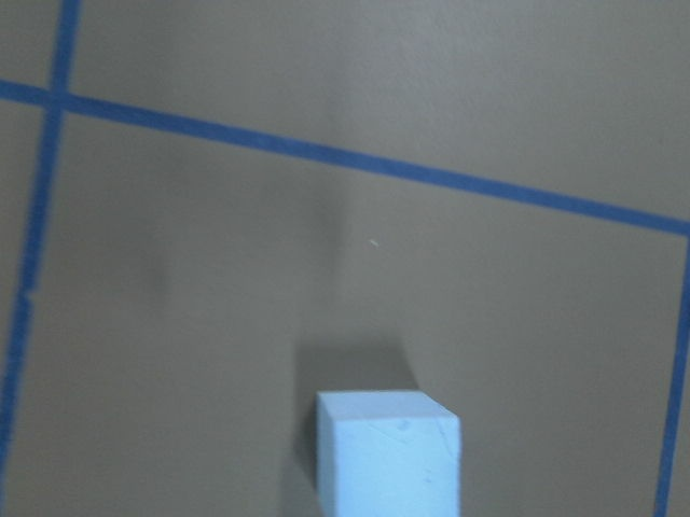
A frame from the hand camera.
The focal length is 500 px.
Depth reading at the spot at (113, 99)?
A) 50.0 cm
B) 95.2 cm
C) 26.3 cm
D) 13.8 cm
C
what depth is the spot at (474, 285) at
A) 29.5 cm
B) 13.9 cm
A
Of the two, the spot at (550, 210) and the spot at (109, 185), which one is farther back?
A) the spot at (550, 210)
B) the spot at (109, 185)
A
Report the depth value at the spot at (302, 198).
A) 27.9 cm
B) 17.7 cm
C) 43.9 cm
A
